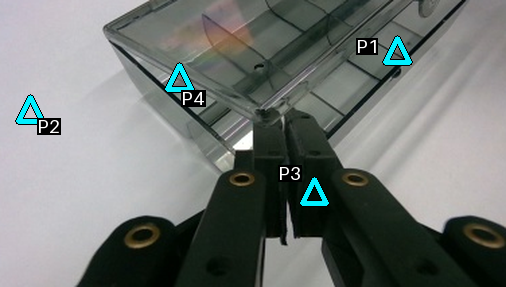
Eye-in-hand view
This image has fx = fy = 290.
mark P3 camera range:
3.2 inches
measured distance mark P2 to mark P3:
7.9 inches
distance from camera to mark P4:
5.5 inches
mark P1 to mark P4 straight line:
6.4 inches
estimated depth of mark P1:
8.3 inches
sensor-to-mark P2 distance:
7.6 inches
